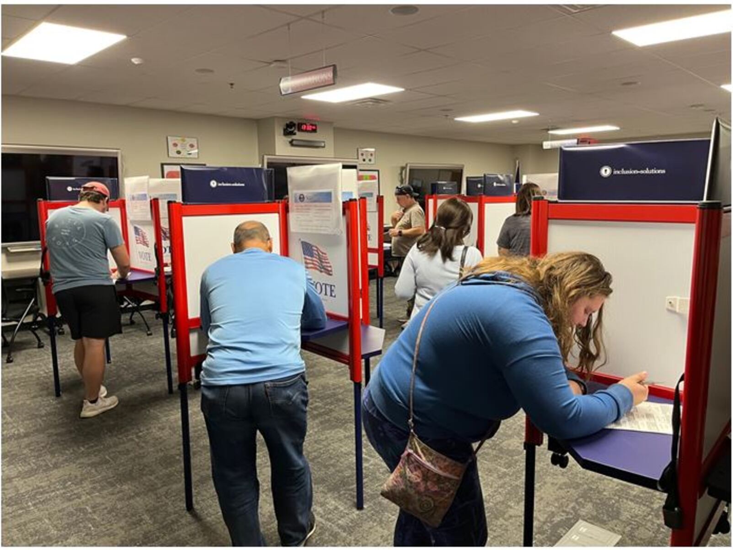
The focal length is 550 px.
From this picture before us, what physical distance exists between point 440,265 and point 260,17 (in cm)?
193

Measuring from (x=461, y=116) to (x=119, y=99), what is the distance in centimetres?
443

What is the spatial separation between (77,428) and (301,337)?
1856 millimetres

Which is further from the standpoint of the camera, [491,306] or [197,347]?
[197,347]

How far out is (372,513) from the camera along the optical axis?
2344mm

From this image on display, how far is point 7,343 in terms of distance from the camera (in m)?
5.02

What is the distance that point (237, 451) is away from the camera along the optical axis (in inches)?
74.0

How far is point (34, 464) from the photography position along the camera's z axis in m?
2.81

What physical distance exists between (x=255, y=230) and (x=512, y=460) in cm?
172

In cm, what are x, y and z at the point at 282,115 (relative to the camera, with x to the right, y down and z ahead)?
(-112, -212, 741)

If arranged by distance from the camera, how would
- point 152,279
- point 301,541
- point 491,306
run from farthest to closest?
point 152,279 > point 301,541 > point 491,306

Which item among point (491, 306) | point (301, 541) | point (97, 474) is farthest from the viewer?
point (97, 474)

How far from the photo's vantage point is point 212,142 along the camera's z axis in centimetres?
734

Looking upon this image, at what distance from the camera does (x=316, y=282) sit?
8.57ft

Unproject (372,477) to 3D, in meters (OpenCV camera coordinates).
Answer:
(0.03, 0.96, 2.62)

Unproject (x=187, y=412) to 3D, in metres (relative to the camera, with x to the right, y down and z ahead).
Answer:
(-0.76, 0.58, 2.35)

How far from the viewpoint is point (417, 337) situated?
4.27 feet

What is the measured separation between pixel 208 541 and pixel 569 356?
155 cm

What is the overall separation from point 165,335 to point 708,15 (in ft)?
13.4

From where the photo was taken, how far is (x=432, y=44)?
405 cm

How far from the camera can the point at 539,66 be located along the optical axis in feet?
15.6

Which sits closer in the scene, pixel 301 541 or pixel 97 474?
pixel 301 541

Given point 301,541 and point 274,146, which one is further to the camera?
point 274,146
